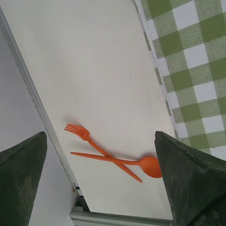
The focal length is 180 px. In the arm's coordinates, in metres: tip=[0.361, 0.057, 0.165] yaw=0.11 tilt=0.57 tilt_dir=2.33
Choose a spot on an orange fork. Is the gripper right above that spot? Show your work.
Orange fork: at (87, 138)
Where the gripper would land: (137, 87)
Gap right in the picture ≈ -0.086 m
Gap up in the picture ≈ -0.109 m
Picture right, in the arm's axes = (cos(yaw), sin(yaw)) = (cos(0.11), sin(0.11)) = (0.994, 0.110)
Picture up, in the arm's axes = (-sin(yaw), cos(yaw)) = (-0.110, 0.994)
Move = gap right × picture right + gap up × picture up = -0.086 × (0.994, 0.110) + (-0.109) × (-0.110, 0.994) = (-0.073, -0.118) m
Goal = tip + move = (0.361, 0.057) + (-0.073, -0.118) = (0.288, -0.061) m
Distance to move = √((-0.073)² + (-0.118)²) = 0.139 m
Lined up (within 0.02 m)? 0.139 ≥ 0.02, so no
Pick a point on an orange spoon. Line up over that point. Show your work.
Orange spoon: at (148, 165)
Where the gripper would land: (137, 87)
Gap right in the picture ≈ 0.031 m
Gap up in the picture ≈ -0.143 m
Picture right, in the arm's axes = (cos(yaw), sin(yaw)) = (cos(0.11), sin(0.11)) = (0.994, 0.110)
Picture up, in the arm's axes = (-sin(yaw), cos(yaw)) = (-0.110, 0.994)
Move = gap right × picture right + gap up × picture up = 0.031 × (0.994, 0.110) + (-0.143) × (-0.110, 0.994) = (0.047, -0.139) m
Goal = tip + move = (0.361, 0.057) + (0.047, -0.139) = (0.408, -0.082) m
Distance to move = √(0.047² + (-0.139)²) = 0.147 m
Lined up to begin with (within 0.02 m)? 0.147 ≥ 0.02, so no
